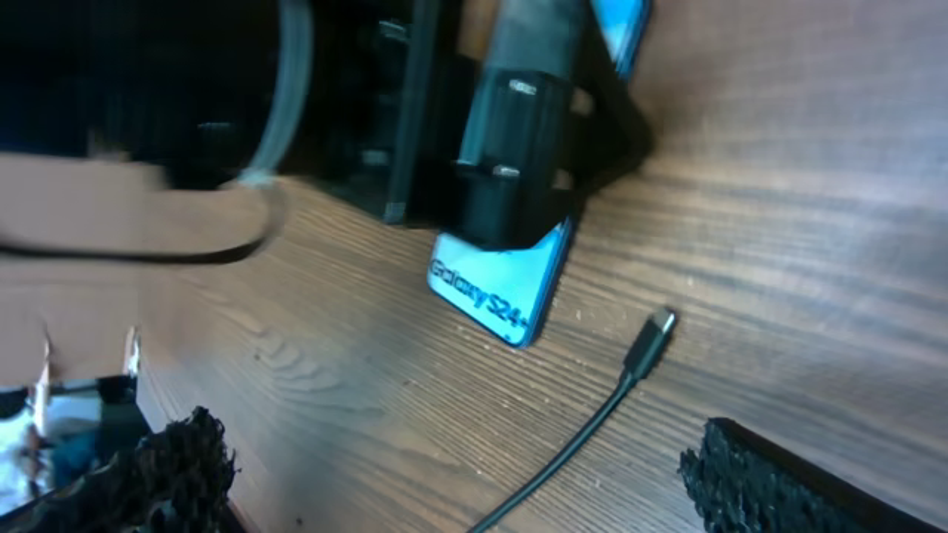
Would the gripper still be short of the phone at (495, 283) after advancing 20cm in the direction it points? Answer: No
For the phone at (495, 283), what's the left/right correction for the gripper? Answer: 1.1cm to the right
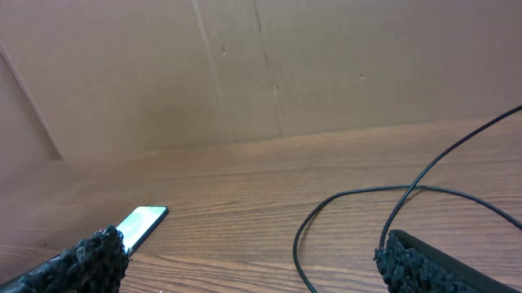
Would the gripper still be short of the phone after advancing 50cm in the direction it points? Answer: No
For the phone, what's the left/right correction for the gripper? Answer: 20.1cm to the left
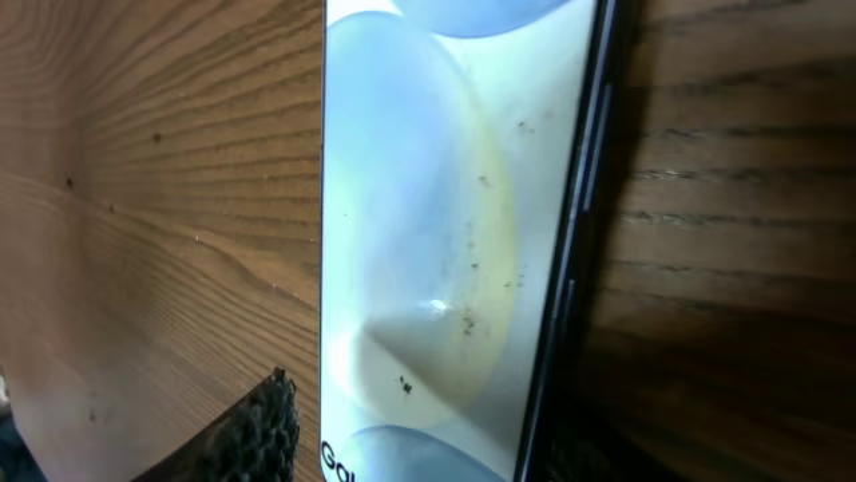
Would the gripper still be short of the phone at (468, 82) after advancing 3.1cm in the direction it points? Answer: No
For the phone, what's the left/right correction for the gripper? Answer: 0.9cm to the right
